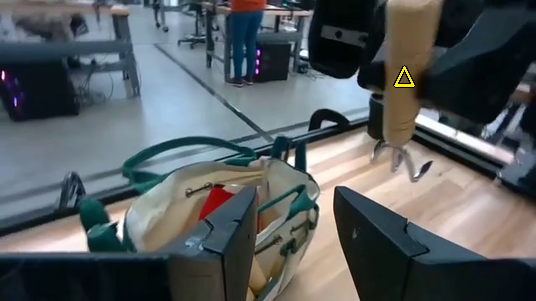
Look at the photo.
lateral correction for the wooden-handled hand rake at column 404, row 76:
right
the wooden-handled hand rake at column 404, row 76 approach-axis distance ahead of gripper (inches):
0.7
